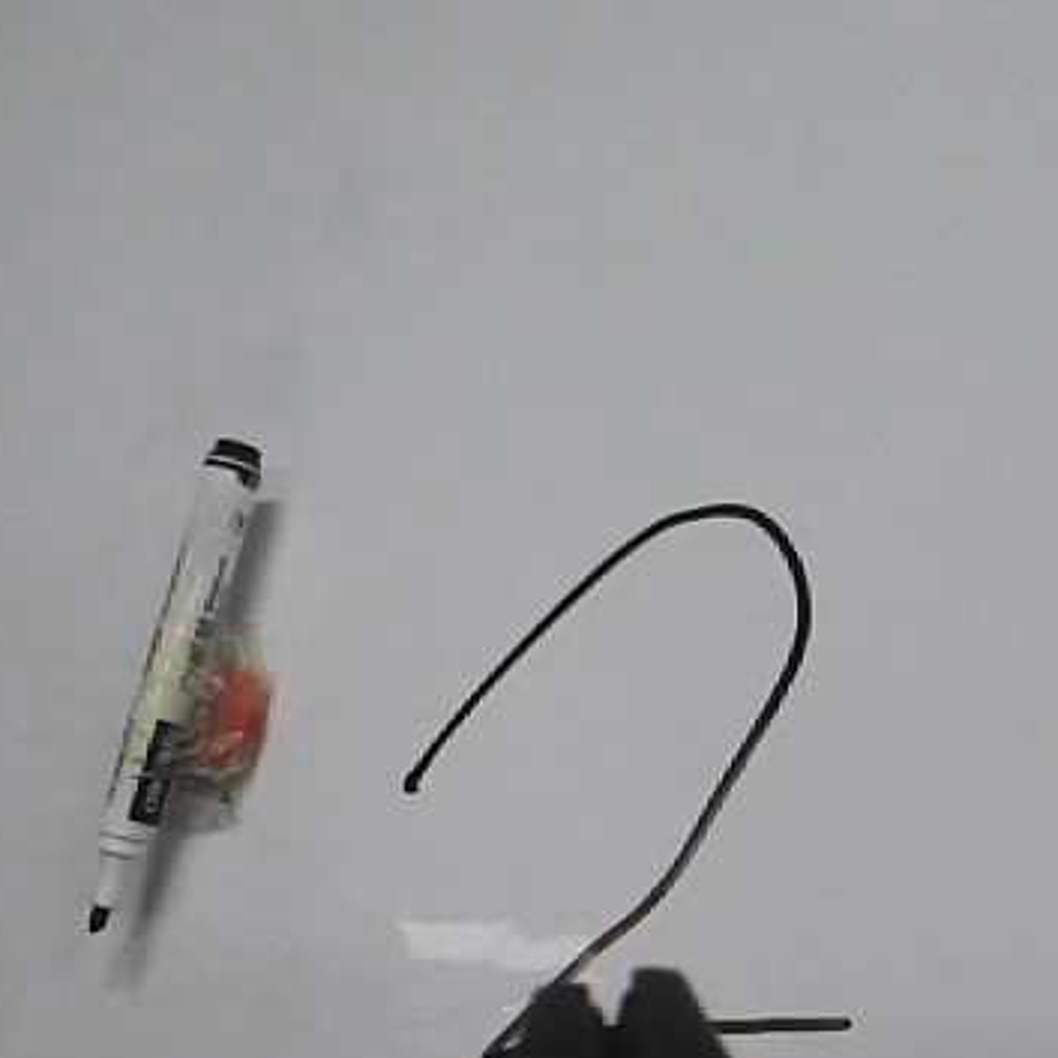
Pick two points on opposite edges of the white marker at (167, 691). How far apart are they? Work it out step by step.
Real span ≈ 13.5 cm
Endpoints: (100, 926), (240, 443)
Apparent span = sqrt((240 - 100)^2 + (926 - 443)^2) = 503 px
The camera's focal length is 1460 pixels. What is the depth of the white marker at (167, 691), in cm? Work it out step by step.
Distance = focal length * real span / apparent span = 1460 * 13.5 / 503 = 39.2 cm
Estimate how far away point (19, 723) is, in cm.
45.2
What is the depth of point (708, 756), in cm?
34.1
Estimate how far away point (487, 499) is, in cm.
38.9
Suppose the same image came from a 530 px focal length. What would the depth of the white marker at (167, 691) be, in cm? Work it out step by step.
Distance = focal length * real span / apparent span = 530 * 13.5 / 503 = 14.2 cm
